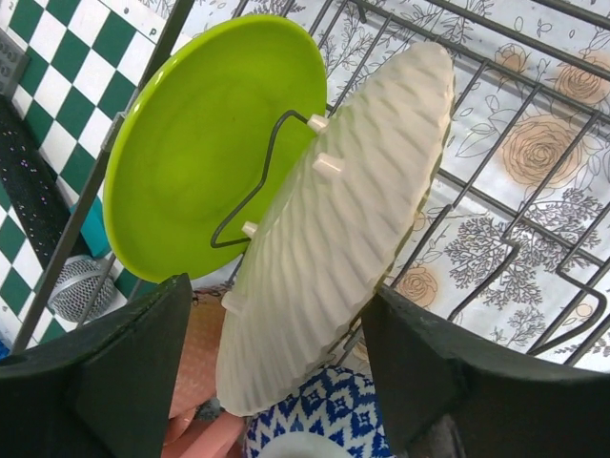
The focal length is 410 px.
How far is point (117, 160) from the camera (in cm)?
15.7
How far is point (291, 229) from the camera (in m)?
0.148
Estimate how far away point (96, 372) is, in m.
0.074
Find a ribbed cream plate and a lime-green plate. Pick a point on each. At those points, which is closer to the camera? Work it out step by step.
Ribbed cream plate: at (335, 224), depth ≈ 12.7 cm
Lime-green plate: at (246, 73), depth ≈ 18.6 cm
Comparison: 12.7 < 18.6
Closer: ribbed cream plate
